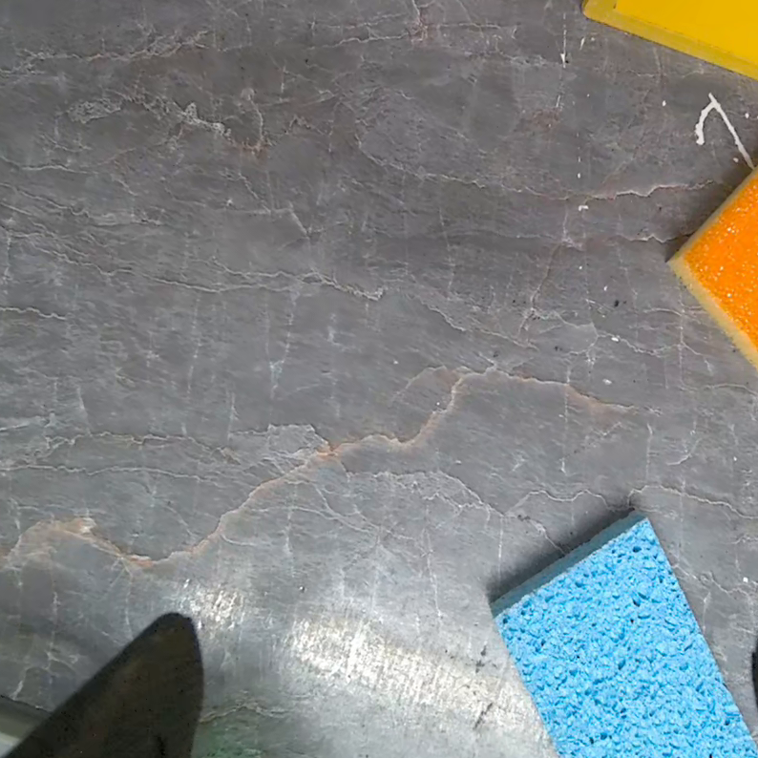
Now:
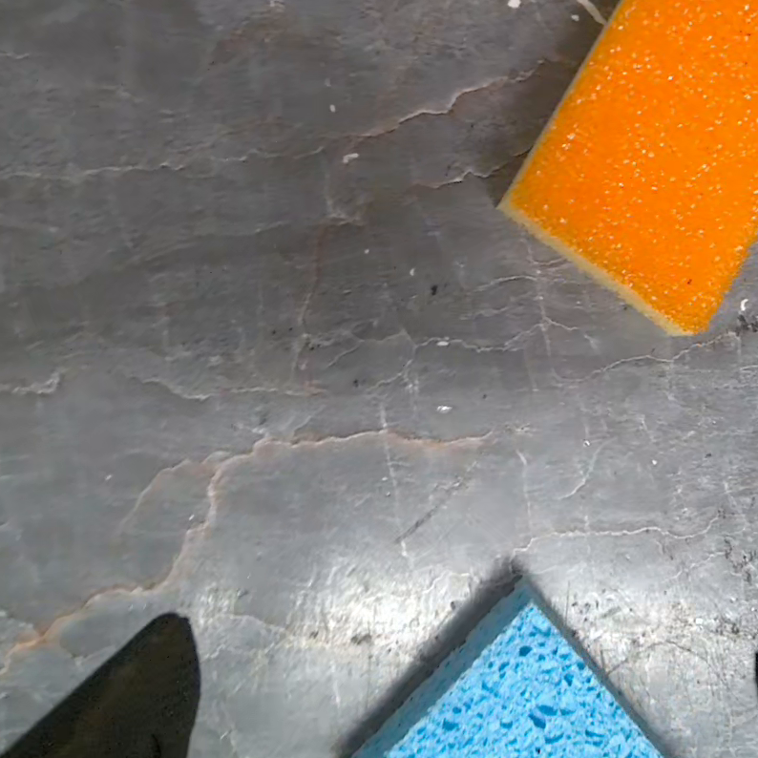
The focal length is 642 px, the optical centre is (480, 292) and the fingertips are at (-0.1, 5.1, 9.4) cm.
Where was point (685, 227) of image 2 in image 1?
out of view
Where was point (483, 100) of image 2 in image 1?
[670, 195]
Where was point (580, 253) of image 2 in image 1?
[719, 303]
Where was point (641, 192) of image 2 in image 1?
out of view
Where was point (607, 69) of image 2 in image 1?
[757, 195]
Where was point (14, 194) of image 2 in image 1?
[385, 175]
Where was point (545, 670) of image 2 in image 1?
[647, 567]
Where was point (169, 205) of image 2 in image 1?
[470, 207]
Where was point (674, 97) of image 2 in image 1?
out of view
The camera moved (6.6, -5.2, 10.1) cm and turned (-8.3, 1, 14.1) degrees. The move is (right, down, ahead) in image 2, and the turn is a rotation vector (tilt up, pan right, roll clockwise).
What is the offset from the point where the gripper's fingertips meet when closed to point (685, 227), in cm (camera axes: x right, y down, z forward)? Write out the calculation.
In image 1: out of view, so can't triangulate
Depth ≈ 18.7 cm
Right of the camera = (x - centre x) * depth / focal length = (685 - 480) * 18.7 / 642 = 6.0 cm
Down from the camera = (y - centre y) * depth / focal length = (227 - 292) * 18.7 / 642 = -1.9 cm
From the fingertips = (right, down, depth) - fingertips = (6.0, -1.9, 18.7) - (-0.1, 5.1, 9.4) = (6.1, -7.0, 9.3) cm
If I closed now, would that point be between the fingertips? no
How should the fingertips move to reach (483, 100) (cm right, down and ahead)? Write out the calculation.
In image 1: (670, 195)
Lens distortion: small
With the camera's turn undone = (670, 195) rotated by (8.3, -1, -14.1) degrees = (623, 54)
Disparity in x = 623 - 483 = 140 px
Pixels from centre = 623 - 480 = 143 px
Depth = (focal length * move right - pixels from centre * move ahead) / disparity = (642 * 6.6 - 143 * 10.1) / 140 = (4237.2 - 1444.3) / 140 = 2792.9 / 140 = 19.9 cm
Right of the camera ≈ 0.1 cm
Down from the camera ≈ -5.6 cm
From the fingertips = (right, down, depth) - fingertips = (0.1, -5.6, 19.9) - (-0.1, 5.1, 9.4) = (0.2, -10.7, 10.5) cm
If I closed now, would that point be between the fingertips? no
